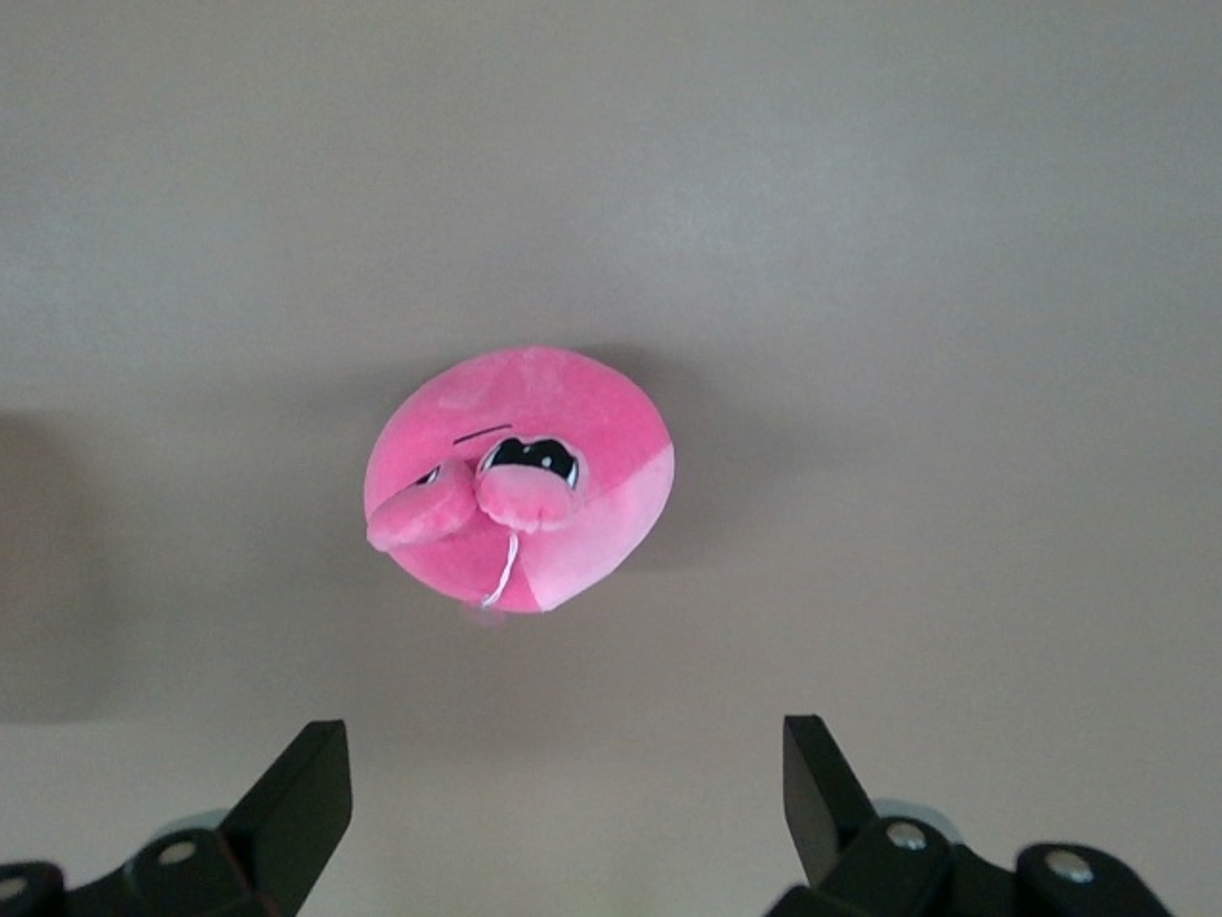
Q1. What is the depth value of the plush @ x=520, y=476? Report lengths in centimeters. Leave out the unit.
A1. 35

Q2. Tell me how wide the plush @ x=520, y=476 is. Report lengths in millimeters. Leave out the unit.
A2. 160

